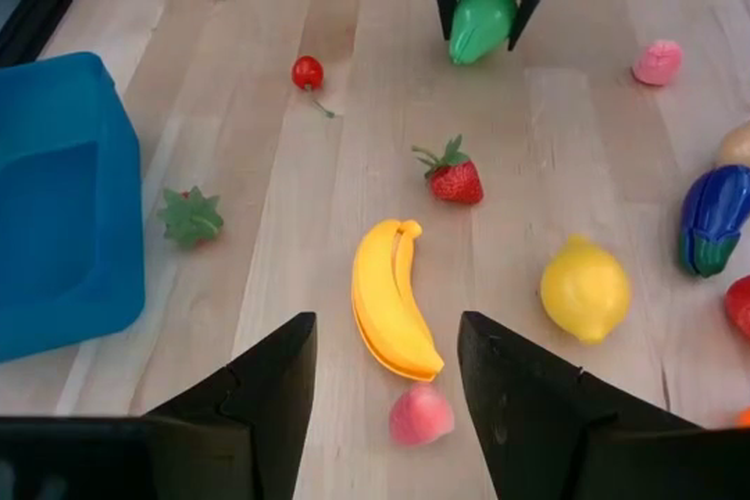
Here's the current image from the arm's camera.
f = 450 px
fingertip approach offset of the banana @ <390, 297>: 118 mm.
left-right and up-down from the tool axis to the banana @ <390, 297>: 11 mm right, 47 mm down.
